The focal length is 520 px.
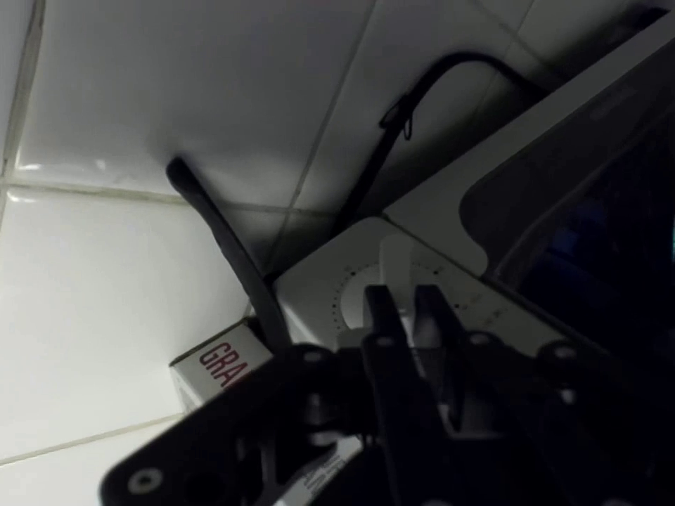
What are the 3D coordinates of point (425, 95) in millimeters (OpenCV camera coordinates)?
(41, -74, 246)

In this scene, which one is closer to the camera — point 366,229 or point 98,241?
point 98,241

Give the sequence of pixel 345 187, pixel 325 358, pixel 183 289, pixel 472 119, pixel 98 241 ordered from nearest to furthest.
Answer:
pixel 325 358, pixel 98 241, pixel 183 289, pixel 345 187, pixel 472 119

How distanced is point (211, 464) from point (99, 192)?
0.351ft

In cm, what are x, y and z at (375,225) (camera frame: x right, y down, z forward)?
(1.6, -1.2, 22.4)

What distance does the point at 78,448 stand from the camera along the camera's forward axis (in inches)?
8.31

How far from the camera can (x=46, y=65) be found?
132 millimetres

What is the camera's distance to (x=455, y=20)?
0.766ft

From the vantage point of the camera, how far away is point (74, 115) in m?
0.143

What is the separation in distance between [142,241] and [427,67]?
147 mm

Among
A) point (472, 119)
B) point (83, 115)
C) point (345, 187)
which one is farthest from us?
point (472, 119)

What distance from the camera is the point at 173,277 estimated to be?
0.654 ft

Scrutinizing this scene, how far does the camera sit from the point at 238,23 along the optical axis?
0.536 feet

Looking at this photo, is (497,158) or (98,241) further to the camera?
(497,158)

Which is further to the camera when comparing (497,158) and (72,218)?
(497,158)

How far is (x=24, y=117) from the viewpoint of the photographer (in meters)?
0.135

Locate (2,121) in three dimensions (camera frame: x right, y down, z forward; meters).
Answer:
(-0.088, -0.035, 0.132)

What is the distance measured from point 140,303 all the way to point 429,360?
0.112m

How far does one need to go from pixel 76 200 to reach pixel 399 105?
14.5cm

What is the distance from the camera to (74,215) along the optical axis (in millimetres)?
158

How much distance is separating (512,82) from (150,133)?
211mm

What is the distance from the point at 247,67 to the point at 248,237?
0.071 meters

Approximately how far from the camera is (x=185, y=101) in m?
0.165
